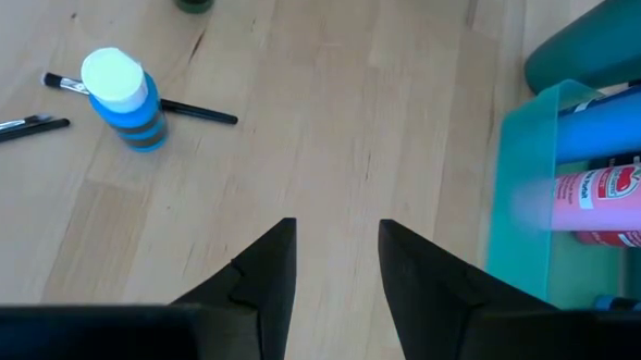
Q: Would you say the spot at pixel (x=130, y=85) is behind the spot at pixel (x=189, y=172), depth-wise, from the camera's view? Answer in JSON.
A: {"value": false}
Q: Need the closer of the spot at pixel (x=357, y=49) and the spot at pixel (x=490, y=20) to the camera. Answer in JSON.
A: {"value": "spot at pixel (x=357, y=49)"}
Q: Range to the spot at pixel (x=147, y=129), in centimeters? Answer in JSON.
A: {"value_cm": 21.0}
